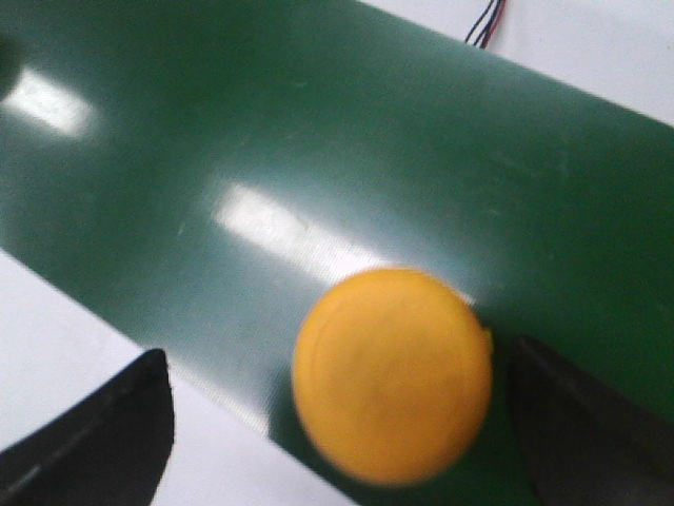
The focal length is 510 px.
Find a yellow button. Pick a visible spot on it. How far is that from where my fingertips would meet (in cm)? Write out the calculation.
Where the fingertips would meet: pixel (343, 382), depth ≈ 11.7 cm
Yellow button: pixel (392, 368), depth ≈ 11.3 cm
Ahead = object depth − fingertip depth = 11.3 − 11.7 = -0.4 cm
Right of the fingertips ≈ 1.1 cm
Down from the fingertips ≈ -0.4 cm
Distance = √(ahead² + right² + down²) = √((-0.4)² + 1.1² + (-0.4)²) = 1.2 cm
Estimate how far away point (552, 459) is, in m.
0.097
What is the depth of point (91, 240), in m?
0.197
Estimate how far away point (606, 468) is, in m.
0.079
